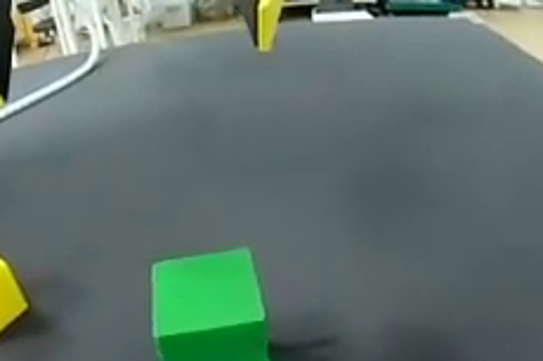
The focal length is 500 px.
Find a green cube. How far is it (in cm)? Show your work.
Pixel: (208, 305)
Opposite edges: (153, 326), (264, 319)
Size in the image = √((264 - 153)² + (326 - 319)²) = 111 px
Physical size ≈ 2.9 cm
Depth = focal length · physical size / size in the image = 500 · 2.9 / 111 = 13.1 cm
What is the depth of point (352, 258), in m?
0.23
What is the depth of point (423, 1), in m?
3.35
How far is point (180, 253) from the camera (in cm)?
24.7
